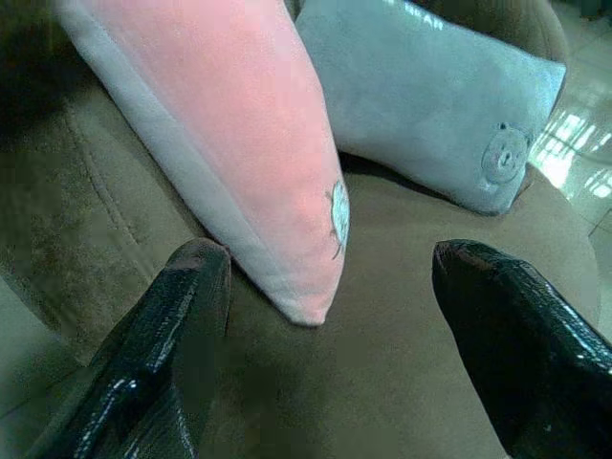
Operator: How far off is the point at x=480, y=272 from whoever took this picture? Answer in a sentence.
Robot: From where the picture was taken, the point at x=480, y=272 is about 8.0cm away.
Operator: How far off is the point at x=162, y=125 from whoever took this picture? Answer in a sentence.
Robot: From where the picture was taken, the point at x=162, y=125 is about 28.3cm away.
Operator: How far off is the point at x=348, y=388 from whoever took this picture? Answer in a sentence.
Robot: From where the picture was taken, the point at x=348, y=388 is about 38.4cm away.
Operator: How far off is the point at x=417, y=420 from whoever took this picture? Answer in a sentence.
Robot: From where the picture was taken, the point at x=417, y=420 is about 37.3cm away.
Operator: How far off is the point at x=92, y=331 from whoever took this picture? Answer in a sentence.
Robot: From where the picture was taken, the point at x=92, y=331 is about 28.2cm away.
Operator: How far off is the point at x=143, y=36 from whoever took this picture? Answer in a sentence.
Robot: From where the picture was taken, the point at x=143, y=36 is about 24.7cm away.
